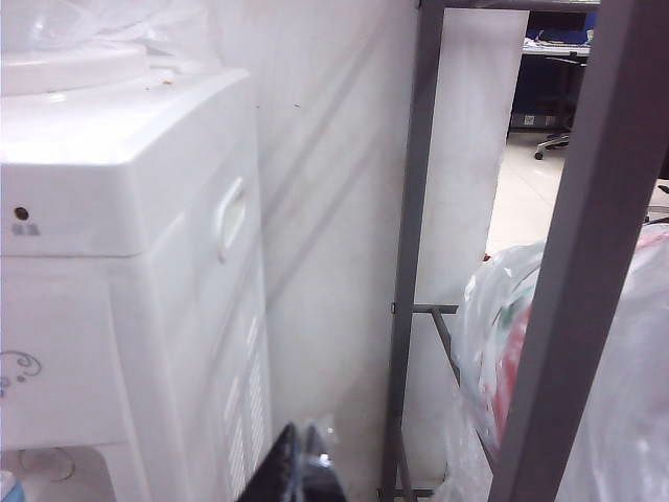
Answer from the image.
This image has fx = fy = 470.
What's the depth of the grey metal rack seen at 413,263 in this frame? [cm] Answer in a sentence.
Answer:
The scene depth at the grey metal rack seen at 413,263 is 50.3 cm.
whats closer to the camera the spot at 463,228 or the spot at 107,295
Answer in a sentence.
Answer:
Between the spot at 463,228 and the spot at 107,295, the one that comes first in depth is the spot at 107,295.
camera to the spot at 31,450 distance pls
[cm] Answer in a sentence.
Answer:
The spot at 31,450 is at a depth of 24.7 cm.
More than 30 cm between the camera and the spot at 500,22? Reply YES or NO.
Answer:
YES
Not the pixel distance, the real one: how far is the grey metal rack seen at 413,263 from the spot at 153,94? [cm] Answer in a sentence.
Answer:
The straight-line distance between the grey metal rack seen at 413,263 and the spot at 153,94 is 31.5 cm.
